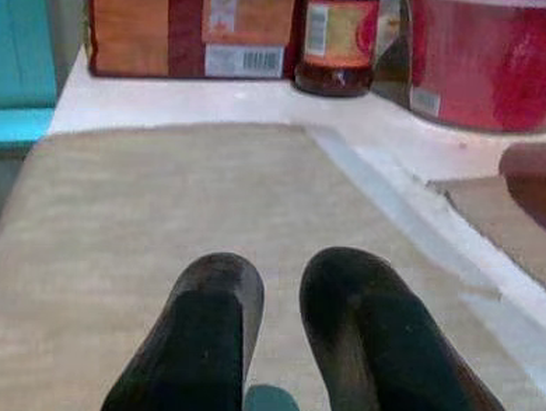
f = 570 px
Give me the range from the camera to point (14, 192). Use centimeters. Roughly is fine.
27 centimeters
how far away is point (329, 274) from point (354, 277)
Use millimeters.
6 millimeters
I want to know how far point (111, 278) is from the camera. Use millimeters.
210 millimeters
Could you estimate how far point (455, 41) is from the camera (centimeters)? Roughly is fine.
37 centimeters
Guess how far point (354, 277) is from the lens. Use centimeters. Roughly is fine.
9 centimeters
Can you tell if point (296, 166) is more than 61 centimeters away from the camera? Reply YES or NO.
NO
